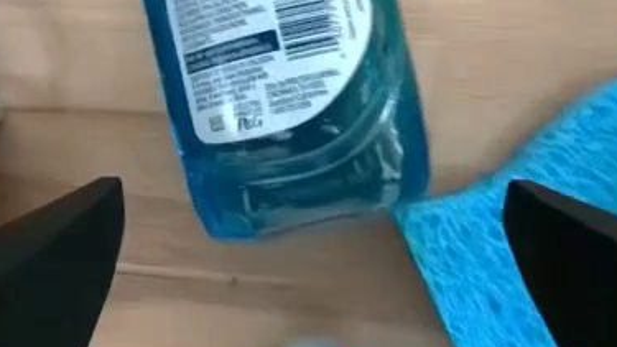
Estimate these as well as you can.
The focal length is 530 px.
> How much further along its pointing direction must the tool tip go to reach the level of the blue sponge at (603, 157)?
4.8 centimetres along the approach axis.
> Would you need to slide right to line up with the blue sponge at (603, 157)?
Yes.
